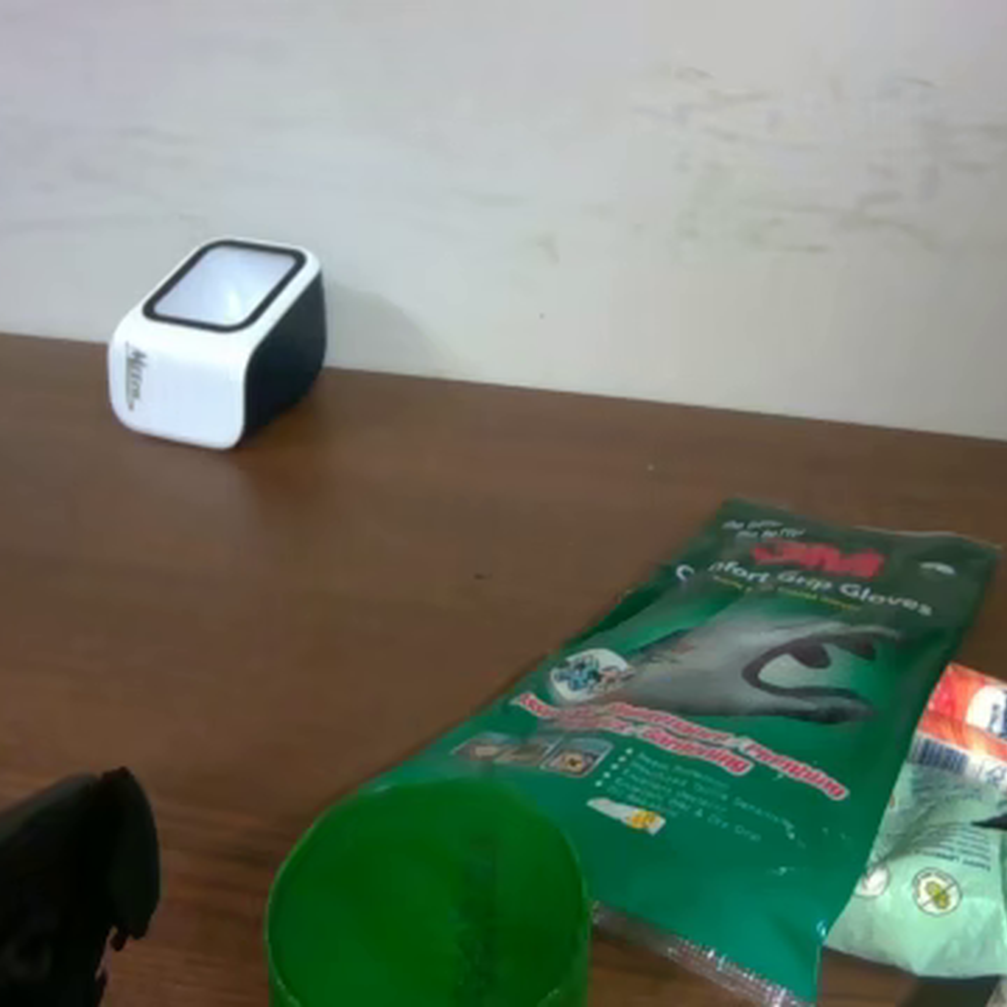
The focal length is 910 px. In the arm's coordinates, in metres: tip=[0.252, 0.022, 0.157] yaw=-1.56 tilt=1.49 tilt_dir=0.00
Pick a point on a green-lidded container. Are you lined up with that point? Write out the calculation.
Green-lidded container: pixel (429, 893)
Going straight down, the gripper lands: below the image
Gap right in the image ≈ -0.025 m
Gap up in the image ≈ 0.058 m
Image right, in the arm's axes = (cos(yaw), sin(yaw)) = (cos(-1.56), sin(-1.56)) = (0.011, -1.000)
Image up, in the arm's axes = (-sin(yaw), cos(yaw)) = (1.000, 0.011)
Move = gap right × image right + gap up × image up = -0.025 × (0.011, -1.000) + 0.058 × (1.000, 0.011) = (0.058, 0.026) m
Goal = tip + move = (0.252, 0.022) + (0.058, 0.026) = (0.310, 0.048) m
Distance to move = √(0.058² + 0.026²) = 0.064 m
Lined up (within 0.02 m)? 0.064 ≥ 0.02, so no
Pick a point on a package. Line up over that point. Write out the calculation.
Package: pixel (703, 737)
Going straight down, the gripper lands: below the image
Gap right in the image ≈ 0.047 m
Gap up in the image ≈ 0.144 m
Image right, in the arm's axes = (cos(yaw), sin(yaw)) = (cos(-1.56), sin(-1.56)) = (0.011, -1.000)
Image up, in the arm's axes = (-sin(yaw), cos(yaw)) = (1.000, 0.011)
Move = gap right × image right + gap up × image up = 0.047 × (0.011, -1.000) + 0.144 × (1.000, 0.011) = (0.145, -0.045) m
Goal = tip + move = (0.252, 0.022) + (0.145, -0.045) = (0.397, -0.023) m
Distance to move = √(0.145² + (-0.045)²) = 0.152 m
Lined up before the move (within 0.02 m)? 0.152 ≥ 0.02, so no
